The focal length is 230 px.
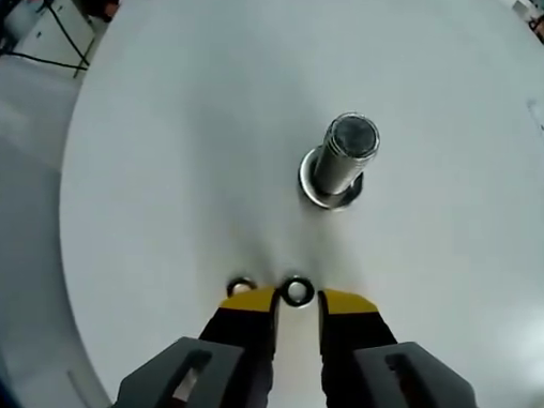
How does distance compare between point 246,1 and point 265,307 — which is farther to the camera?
point 246,1

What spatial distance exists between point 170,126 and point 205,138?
33 millimetres

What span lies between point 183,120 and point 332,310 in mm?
152

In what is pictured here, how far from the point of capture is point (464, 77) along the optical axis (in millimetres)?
139

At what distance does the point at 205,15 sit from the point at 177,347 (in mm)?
277

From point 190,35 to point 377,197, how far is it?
0.731 feet

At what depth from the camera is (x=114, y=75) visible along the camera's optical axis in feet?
0.567

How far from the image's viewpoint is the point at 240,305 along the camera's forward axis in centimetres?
8.8

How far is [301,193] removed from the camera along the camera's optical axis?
0.437 ft

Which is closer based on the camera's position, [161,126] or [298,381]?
[298,381]

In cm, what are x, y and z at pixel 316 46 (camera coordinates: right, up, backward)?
(3.5, 13.0, -15.3)

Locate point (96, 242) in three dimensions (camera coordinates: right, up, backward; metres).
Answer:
(-0.141, -0.033, -0.141)

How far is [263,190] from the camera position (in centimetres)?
13.5

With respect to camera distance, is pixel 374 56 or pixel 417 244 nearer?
pixel 417 244

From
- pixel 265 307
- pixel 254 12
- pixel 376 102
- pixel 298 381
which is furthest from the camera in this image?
pixel 254 12

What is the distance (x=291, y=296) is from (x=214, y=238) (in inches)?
2.22

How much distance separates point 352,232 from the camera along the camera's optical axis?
0.415ft

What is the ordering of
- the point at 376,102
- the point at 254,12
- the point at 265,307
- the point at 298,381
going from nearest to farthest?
the point at 265,307 → the point at 298,381 → the point at 376,102 → the point at 254,12

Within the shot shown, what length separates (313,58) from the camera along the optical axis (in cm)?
15.1

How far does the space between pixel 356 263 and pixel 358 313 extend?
4.5 centimetres

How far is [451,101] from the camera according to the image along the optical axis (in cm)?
13.5

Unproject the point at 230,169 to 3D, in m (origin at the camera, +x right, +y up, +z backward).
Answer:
(-0.026, 0.021, -0.140)

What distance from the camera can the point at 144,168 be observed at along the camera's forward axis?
14.6 cm
